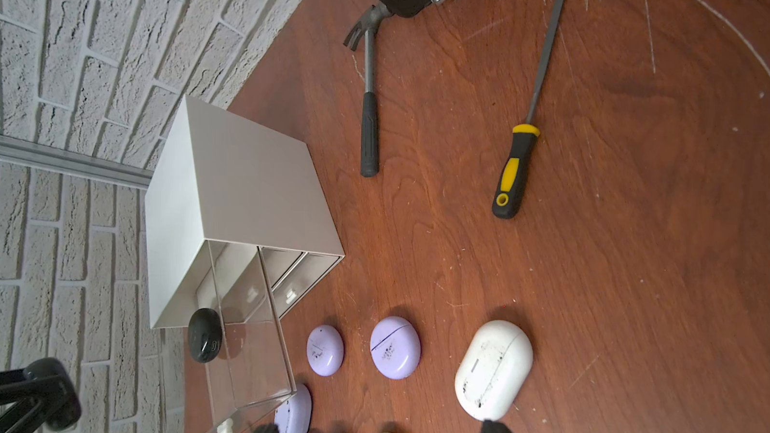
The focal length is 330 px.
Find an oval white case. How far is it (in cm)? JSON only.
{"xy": [495, 365], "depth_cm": 21.0}
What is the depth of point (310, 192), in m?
0.378
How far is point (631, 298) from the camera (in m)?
0.185
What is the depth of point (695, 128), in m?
0.172
